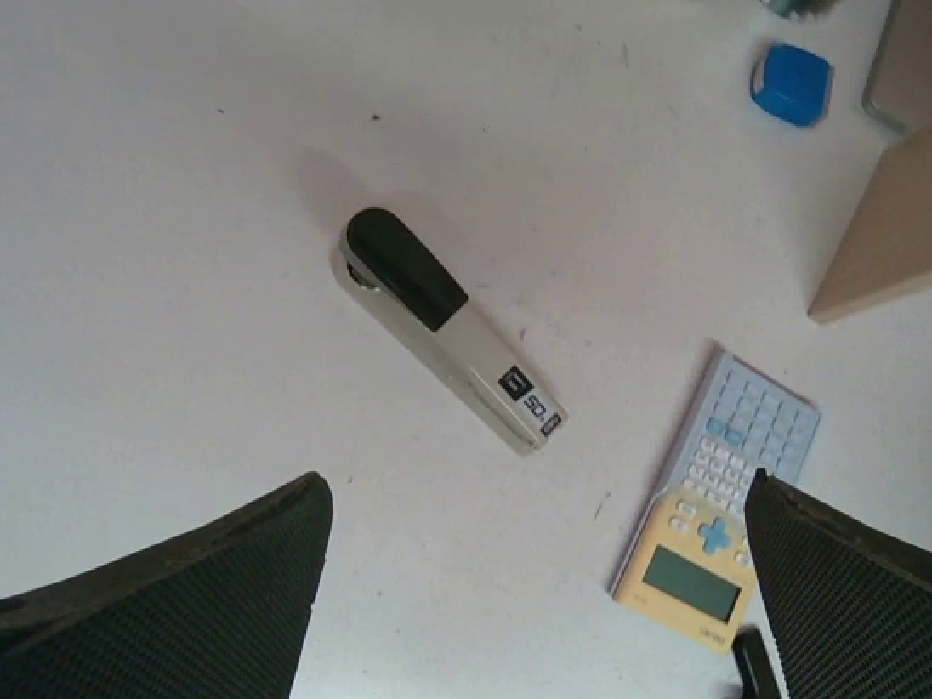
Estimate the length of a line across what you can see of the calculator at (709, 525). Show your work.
Actual size ≈ 15.8 cm
Endpoints: (668, 625), (769, 379)
Apparent size = √((769 - 668)² + (625 - 379)²) = 266 px
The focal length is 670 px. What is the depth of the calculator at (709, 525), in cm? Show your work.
Depth = focal length · actual size / apparent size = 670 · 15.8 / 266 = 39.8 cm
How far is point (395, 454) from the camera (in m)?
0.35
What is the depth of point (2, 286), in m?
0.31
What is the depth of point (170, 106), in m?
0.34
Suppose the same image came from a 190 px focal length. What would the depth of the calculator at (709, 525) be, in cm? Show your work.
Depth = focal length · actual size / apparent size = 190 · 15.8 / 266 = 11.3 cm
